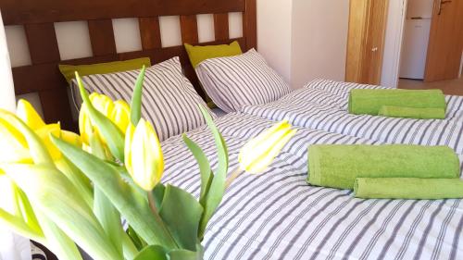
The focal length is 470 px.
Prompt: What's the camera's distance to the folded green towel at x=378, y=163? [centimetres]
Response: The distance between the lens and the folded green towel at x=378, y=163 is 129 cm.

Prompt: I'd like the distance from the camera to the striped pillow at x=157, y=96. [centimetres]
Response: The striped pillow at x=157, y=96 is at a depth of 178 cm.

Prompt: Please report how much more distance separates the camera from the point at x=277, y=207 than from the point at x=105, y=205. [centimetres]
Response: The extra depth of the point at x=277, y=207 over the point at x=105, y=205 is 50 cm.

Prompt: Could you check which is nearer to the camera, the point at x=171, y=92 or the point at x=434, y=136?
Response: Of the point at x=171, y=92 and the point at x=434, y=136, the one in front from the camera's view is the point at x=434, y=136.

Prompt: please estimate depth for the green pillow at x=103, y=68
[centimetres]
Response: Relative to the camera, the green pillow at x=103, y=68 sits at a depth of 182 cm.

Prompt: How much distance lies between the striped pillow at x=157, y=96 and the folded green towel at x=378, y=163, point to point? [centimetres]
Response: Straight-line distance, the striped pillow at x=157, y=96 to the folded green towel at x=378, y=163: 87 cm.

